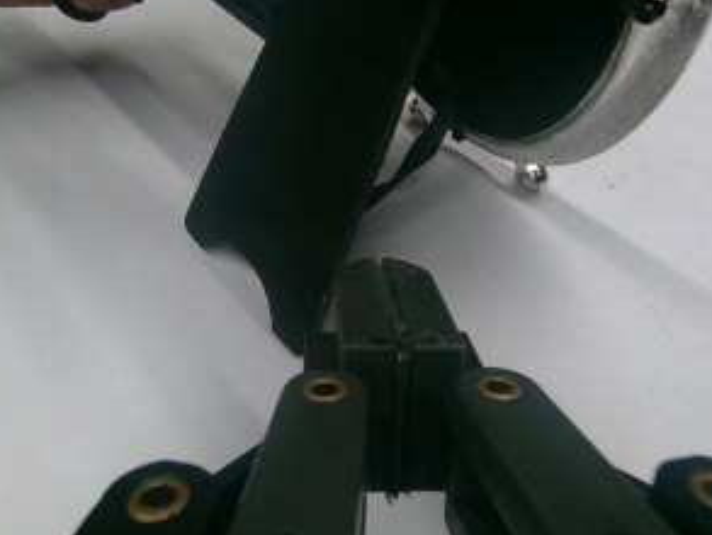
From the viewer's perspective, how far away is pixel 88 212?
0.19 m

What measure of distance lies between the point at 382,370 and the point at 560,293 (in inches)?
4.64

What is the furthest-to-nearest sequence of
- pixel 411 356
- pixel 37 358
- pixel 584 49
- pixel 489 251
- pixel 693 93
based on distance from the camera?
pixel 693 93, pixel 489 251, pixel 37 358, pixel 584 49, pixel 411 356

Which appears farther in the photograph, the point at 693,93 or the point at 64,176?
the point at 693,93

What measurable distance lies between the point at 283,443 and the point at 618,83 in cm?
11.6

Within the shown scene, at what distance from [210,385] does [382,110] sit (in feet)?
0.29

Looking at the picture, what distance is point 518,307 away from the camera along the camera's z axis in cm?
17.2

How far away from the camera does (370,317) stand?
0.09 meters

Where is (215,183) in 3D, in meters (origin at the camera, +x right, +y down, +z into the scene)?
(-0.046, -0.027, 0.171)

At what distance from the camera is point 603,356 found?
162 mm

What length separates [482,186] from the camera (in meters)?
0.21

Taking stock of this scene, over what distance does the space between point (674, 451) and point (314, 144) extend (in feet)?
0.41

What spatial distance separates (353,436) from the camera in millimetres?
61

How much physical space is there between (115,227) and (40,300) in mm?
36

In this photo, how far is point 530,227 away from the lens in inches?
7.69

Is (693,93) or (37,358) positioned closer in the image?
(37,358)

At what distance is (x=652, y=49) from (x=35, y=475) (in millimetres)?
180

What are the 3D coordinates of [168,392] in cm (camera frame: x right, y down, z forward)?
(-5.3, 3.6, 14.8)

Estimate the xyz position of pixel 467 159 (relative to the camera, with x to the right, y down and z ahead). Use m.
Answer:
(0.046, -0.044, 0.219)

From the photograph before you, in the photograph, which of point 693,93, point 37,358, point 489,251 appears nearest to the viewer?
point 37,358

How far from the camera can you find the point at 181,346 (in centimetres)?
15.8

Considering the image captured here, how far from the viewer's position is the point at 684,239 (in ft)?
0.64

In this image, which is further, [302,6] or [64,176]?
[64,176]
